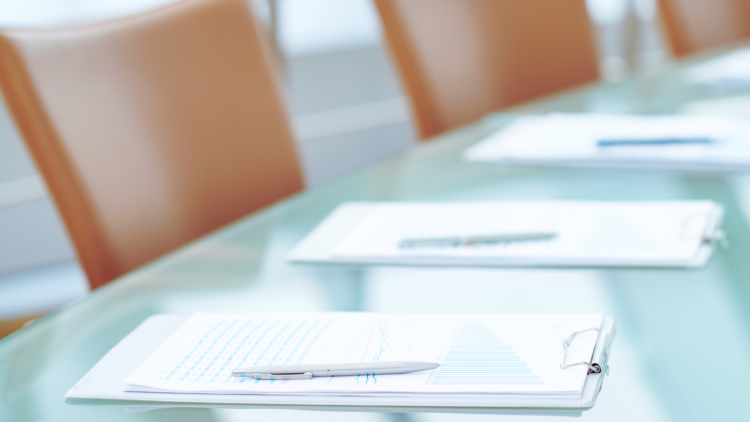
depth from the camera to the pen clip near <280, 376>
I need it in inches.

36.1

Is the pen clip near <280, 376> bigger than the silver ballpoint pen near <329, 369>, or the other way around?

silver ballpoint pen

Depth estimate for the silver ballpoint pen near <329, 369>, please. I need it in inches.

35.8

